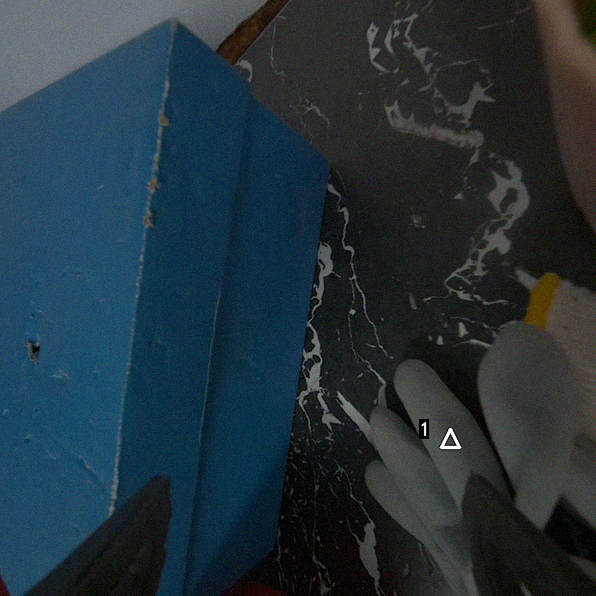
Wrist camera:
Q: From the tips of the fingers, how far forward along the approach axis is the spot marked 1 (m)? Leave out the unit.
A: 0.043
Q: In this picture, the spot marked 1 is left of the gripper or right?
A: right
